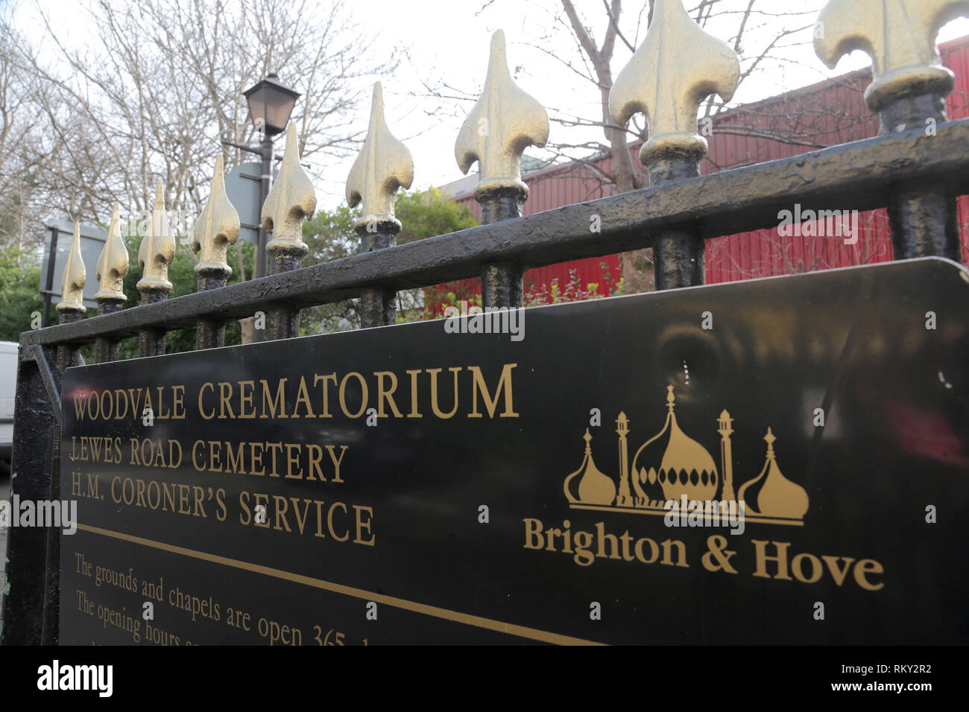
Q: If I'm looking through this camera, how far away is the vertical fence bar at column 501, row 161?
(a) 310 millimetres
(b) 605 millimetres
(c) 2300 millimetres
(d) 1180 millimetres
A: d
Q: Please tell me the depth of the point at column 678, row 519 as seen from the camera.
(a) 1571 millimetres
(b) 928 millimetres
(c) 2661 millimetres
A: b
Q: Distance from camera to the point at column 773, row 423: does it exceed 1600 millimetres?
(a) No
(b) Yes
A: a
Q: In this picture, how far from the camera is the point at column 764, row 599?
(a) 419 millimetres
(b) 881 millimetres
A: b
